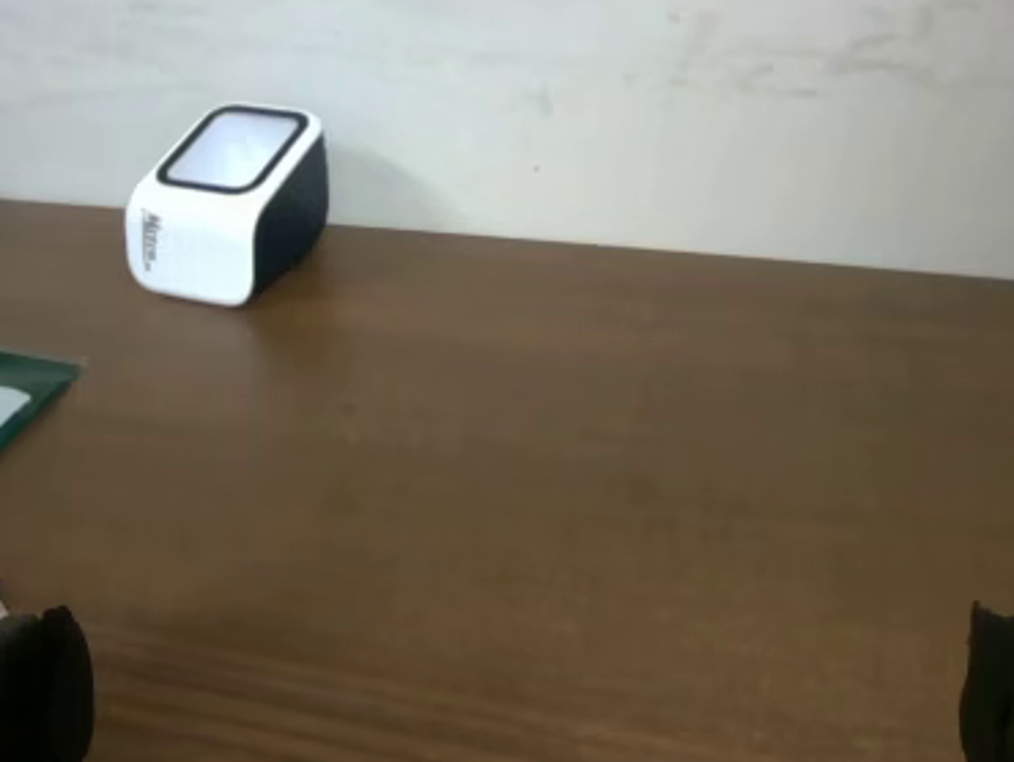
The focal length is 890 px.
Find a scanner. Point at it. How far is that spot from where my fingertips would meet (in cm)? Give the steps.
Where the fingertips would meet: at (500, 671), depth ≈ 9.5 cm
Scanner: at (226, 204), depth ≈ 51.8 cm
Forward = object depth - fingertip depth = 51.8 - 9.5 = 42.3 cm
Right of the fingertips ≈ -16.0 cm
Down from the fingertips ≈ -11.7 cm
Total distance = sqrt(forward^2 + right^2 + down^2) = sqrt(42.3^2 + (-16.0)^2 + (-11.7)^2) = 46.7 cm
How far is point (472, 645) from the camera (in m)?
0.31
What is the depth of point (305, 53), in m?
0.60
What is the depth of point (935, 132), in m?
0.56
